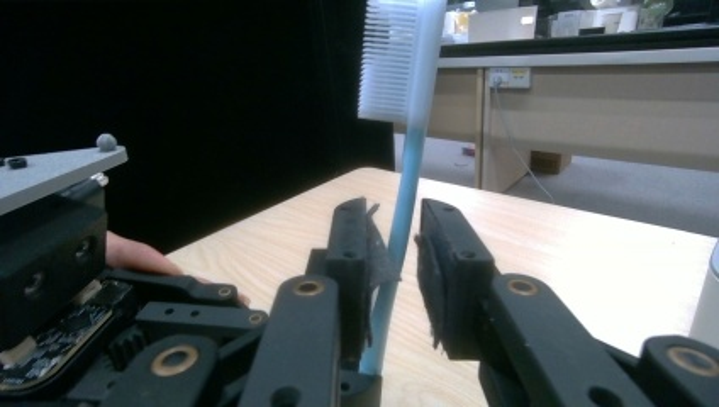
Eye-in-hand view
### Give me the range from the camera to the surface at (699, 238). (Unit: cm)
~37.7 centimeters.

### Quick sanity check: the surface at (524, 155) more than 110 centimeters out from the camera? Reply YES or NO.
YES.

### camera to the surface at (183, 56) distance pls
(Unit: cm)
~108.4 centimeters.

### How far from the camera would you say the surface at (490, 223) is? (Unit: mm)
~452 millimeters.

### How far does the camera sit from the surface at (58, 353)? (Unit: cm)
~11.7 centimeters.

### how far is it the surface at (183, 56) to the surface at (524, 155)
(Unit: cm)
~163.7 centimeters.

